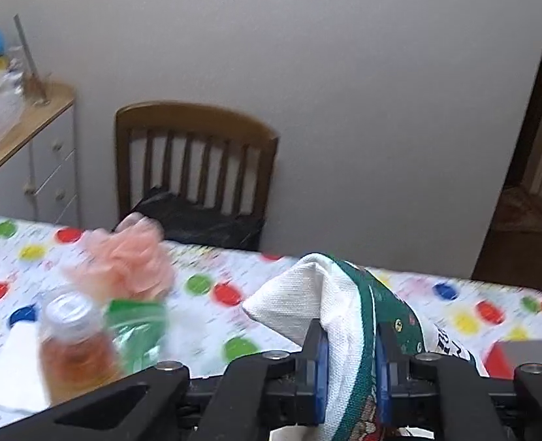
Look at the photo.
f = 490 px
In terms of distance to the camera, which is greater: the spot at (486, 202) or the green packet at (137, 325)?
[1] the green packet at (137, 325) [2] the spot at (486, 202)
2
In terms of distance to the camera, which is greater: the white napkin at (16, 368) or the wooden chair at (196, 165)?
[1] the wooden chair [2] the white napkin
1
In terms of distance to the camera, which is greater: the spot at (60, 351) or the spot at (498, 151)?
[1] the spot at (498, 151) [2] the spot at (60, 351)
1
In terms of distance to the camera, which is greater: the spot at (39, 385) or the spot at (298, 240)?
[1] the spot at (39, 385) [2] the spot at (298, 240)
2
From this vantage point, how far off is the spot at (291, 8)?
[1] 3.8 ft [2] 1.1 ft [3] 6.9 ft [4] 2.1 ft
1
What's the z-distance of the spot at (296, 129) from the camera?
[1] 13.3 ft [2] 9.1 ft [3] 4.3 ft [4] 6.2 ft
3
